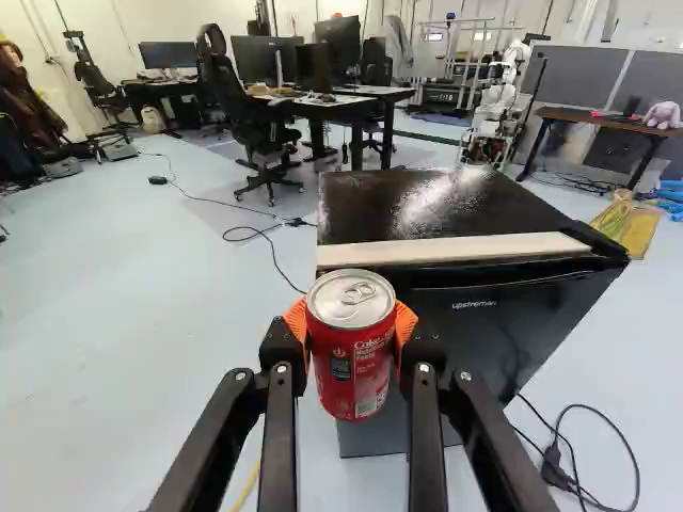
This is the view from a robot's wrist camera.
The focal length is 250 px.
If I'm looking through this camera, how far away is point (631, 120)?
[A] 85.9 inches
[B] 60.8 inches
[A] 85.9 inches
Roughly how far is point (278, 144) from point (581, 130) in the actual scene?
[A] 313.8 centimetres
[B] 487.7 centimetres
[A] 313.8 centimetres
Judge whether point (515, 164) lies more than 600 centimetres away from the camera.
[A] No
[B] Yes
[A] No
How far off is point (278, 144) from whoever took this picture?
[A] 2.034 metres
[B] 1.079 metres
[A] 2.034 metres
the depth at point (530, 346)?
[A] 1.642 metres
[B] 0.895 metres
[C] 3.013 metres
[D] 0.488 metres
[D] 0.488 metres
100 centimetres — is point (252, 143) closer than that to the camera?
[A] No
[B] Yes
[A] No
